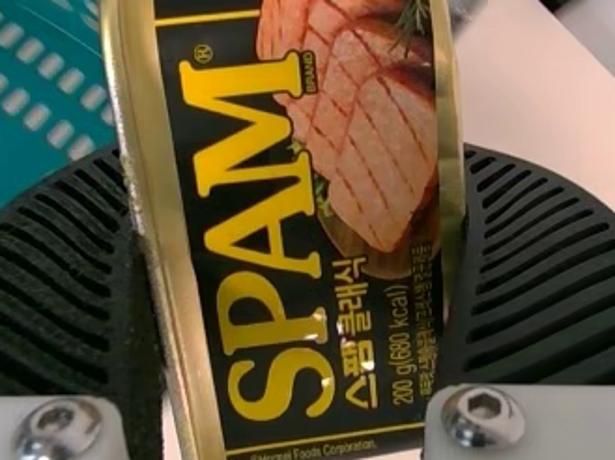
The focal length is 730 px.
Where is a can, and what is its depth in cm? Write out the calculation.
Position in the image: (283, 75)
Edge pixels: (135, 225), (463, 167)
Size in the image = sqrt((463 - 135)**2 + (225 - 167)**2) = 333 px
Actual size ~ 4.8 cm
Distance from the camera = focal length * actual size / size in the image = 730 * 4.8 / 333 = 10.5 cm
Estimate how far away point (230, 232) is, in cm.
10.5
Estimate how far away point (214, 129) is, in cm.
10.2
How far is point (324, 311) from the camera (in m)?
0.110
